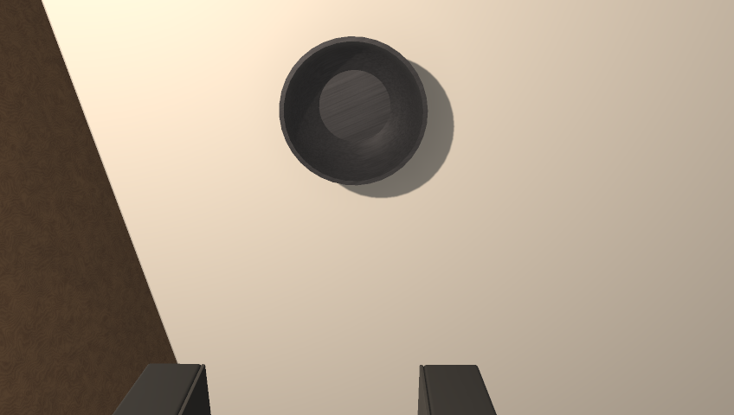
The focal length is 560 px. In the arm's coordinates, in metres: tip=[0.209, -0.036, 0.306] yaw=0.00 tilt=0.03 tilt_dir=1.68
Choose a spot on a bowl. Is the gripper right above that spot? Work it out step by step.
Bowl: pixel (353, 111)
Spot straight below the gripper: (356, 119)
Gap right in the picture ≈ -0.002 m
Gap up in the picture ≈ 0.006 m
Picture right, in the arm's axes = (cos(yaw), sin(yaw)) = (cos(0.00), sin(0.00)) = (1.000, 0.000)
Picture up, in the arm's axes = (-sin(yaw), cos(yaw)) = (0.000, 1.000)
Move = gap right × picture right + gap up × picture up = -0.002 × (1.000, 0.000) + 0.006 × (0.000, 1.000) = (-0.002, 0.006) m
Target = tip + move = (0.209, -0.036) + (-0.002, 0.006) = (0.207, -0.030) m
Length of the move = √((-0.002)² + 0.006²) = 0.006 m
Lined up (within 0.02 m)? 0.006 < 0.02, so yes
